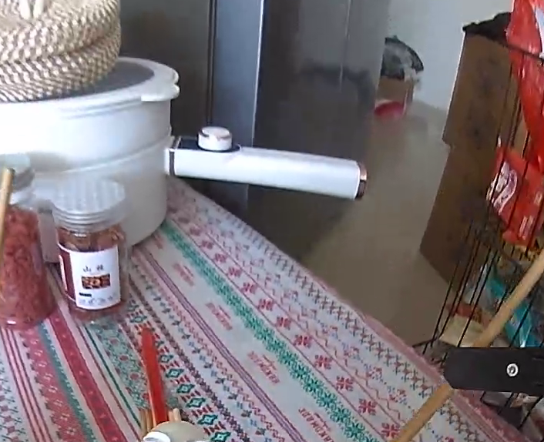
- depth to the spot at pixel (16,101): 37.1cm.
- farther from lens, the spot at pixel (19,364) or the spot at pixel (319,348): The spot at pixel (319,348).
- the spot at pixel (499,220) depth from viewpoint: 45.0cm.
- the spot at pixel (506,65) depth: 92.9cm.
